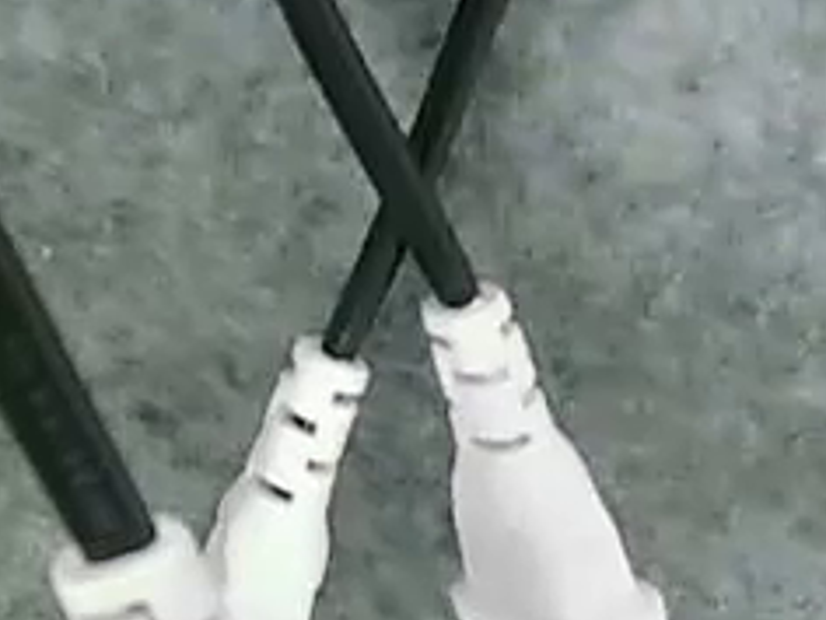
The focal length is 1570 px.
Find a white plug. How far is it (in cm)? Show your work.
Pixel: (547, 590)
Endpoints: (462, 562), (596, 492)
Size in the image = sqrt((596 - 462)^2 + (562 - 492)^2) = 151 px
Real size ≈ 1.6 cm
Depth = focal length * real size / size in the image = 1570 * 1.6 / 151 = 16.6 cm
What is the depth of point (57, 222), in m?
0.162
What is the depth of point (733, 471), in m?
0.183
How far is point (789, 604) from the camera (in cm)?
19.1
